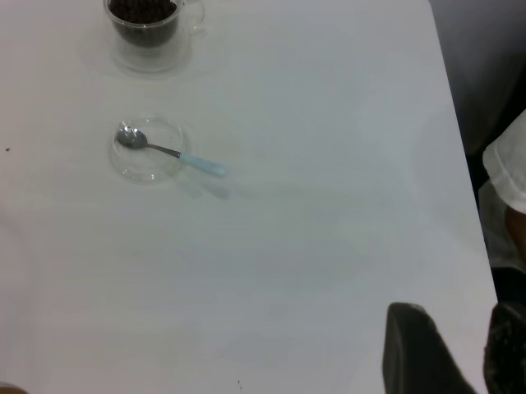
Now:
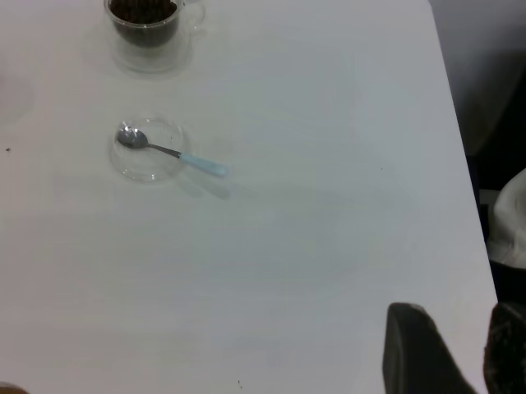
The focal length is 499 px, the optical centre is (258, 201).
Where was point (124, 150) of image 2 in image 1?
[123, 150]
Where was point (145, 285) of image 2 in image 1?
[145, 285]
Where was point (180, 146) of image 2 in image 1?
[180, 146]
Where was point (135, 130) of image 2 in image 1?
[134, 130]
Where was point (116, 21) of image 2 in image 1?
[115, 21]
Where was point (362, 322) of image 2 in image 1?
[362, 322]
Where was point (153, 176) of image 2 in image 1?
[153, 176]
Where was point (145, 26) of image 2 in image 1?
[144, 26]
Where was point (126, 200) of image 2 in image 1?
[125, 200]
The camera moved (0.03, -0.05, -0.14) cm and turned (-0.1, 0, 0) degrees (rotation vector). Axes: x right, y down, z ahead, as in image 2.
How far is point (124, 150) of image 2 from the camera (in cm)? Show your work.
Same point in image 1: (123, 150)
Lens distortion: small
Without the rotation = (123, 150) rotated by (0.1, 0, 0) degrees = (123, 149)
Shift in x = 123 - 124 = -1 px, too small to triangulate
Estimated depth ≈ 55.7 cm
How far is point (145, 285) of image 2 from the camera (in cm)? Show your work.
Same point in image 1: (145, 285)
Lens distortion: small
Without the rotation = (145, 285) rotated by (0.1, 0, 0) degrees = (145, 284)
Shift in y = 284 - 285 = -1 px, too small to triangulate
Estimated depth ≈ 48.0 cm
